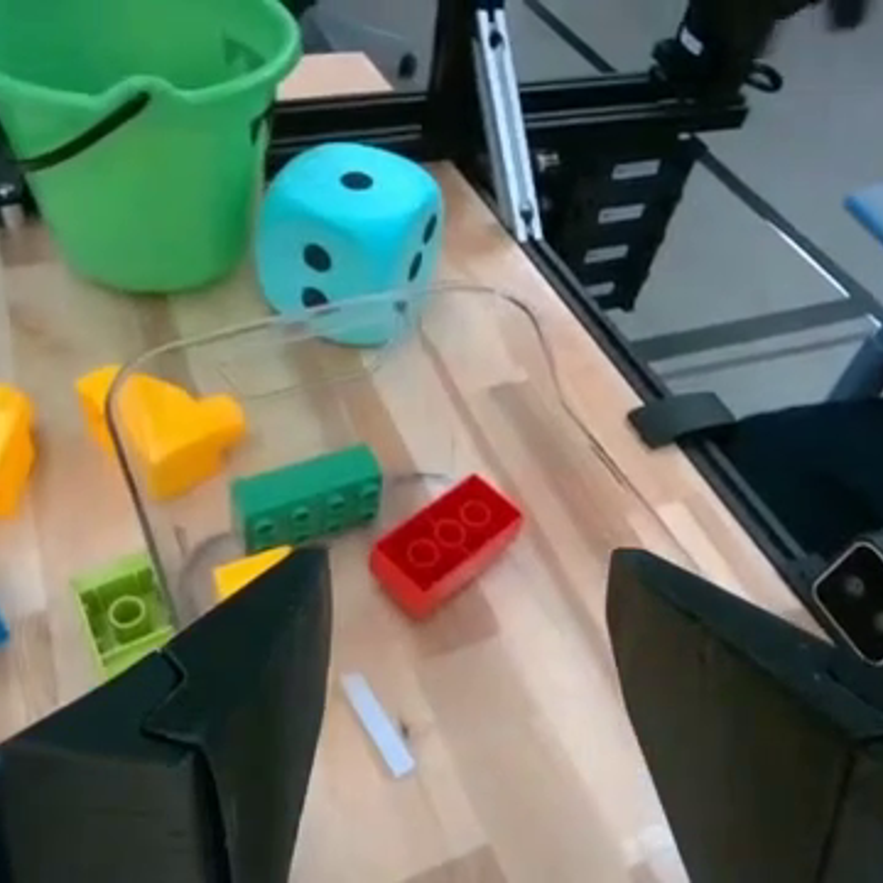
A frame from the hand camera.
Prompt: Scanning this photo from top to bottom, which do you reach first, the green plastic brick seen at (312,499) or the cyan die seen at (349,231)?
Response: the cyan die

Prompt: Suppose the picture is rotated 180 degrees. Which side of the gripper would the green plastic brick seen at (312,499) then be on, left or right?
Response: right

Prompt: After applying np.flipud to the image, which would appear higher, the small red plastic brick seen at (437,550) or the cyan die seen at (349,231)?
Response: the small red plastic brick

